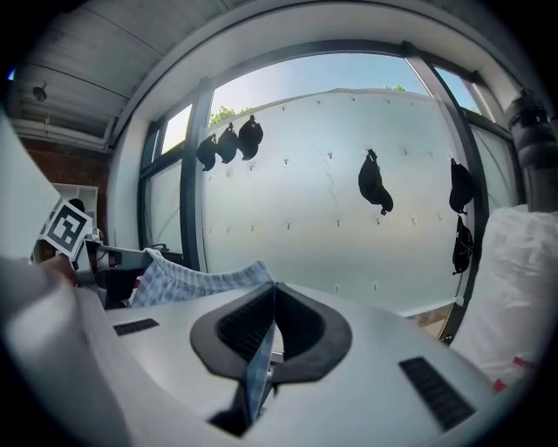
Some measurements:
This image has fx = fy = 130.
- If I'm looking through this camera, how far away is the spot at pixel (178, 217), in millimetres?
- 816 mm, roughly.
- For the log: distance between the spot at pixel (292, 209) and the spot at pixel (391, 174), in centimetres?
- 49 cm or so.
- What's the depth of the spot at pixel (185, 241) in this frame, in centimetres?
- Roughly 71 cm.
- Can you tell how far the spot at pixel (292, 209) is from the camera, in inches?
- It's 24 in away.
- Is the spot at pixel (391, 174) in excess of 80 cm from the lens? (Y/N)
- N
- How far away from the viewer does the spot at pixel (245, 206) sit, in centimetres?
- Roughly 68 cm from the viewpoint.
